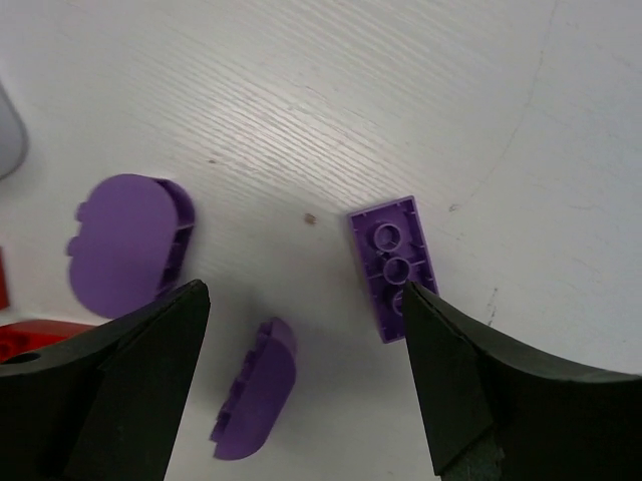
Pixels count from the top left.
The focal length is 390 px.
(1) how far left or right do the fingers have to go to be in line with the purple lego at [386, 229]
Measure in metres. A rough figure will do.
Solution: right 0.04m
(2) how far do I still have to push forward to be even with the purple lego at [386, 229]
Measure in metres. A rough figure will do.
Solution: 0.04m
